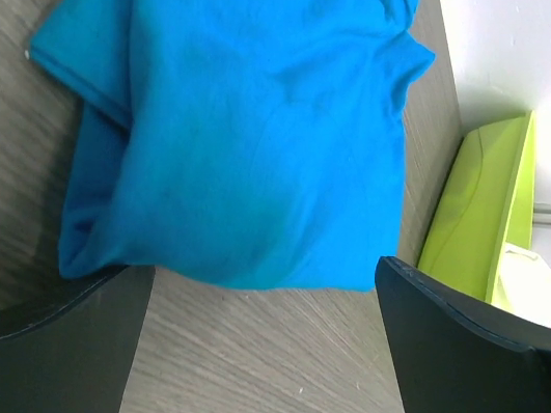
Along the camera's viewing axis, the surface at [461, 95] is 53.8 cm out.
The distance from the camera to the surface at [506, 269] minus the distance to the blue t-shirt at pixel [257, 125] comes out to 28.0 cm.
The vector from the surface at [526, 305] to the blue t-shirt at pixel [257, 125] has a length of 41.0 cm.
Comparing the surface at [526, 305] and the surface at [259, 75], the more distant object is the surface at [526, 305].
In this photo, of the surface at [383, 337] and the lime basket at pixel [469, 207], the more distant one is the lime basket at pixel [469, 207].
Measured from the camera, the closer of the surface at [132, 129] and the surface at [489, 270] is the surface at [132, 129].
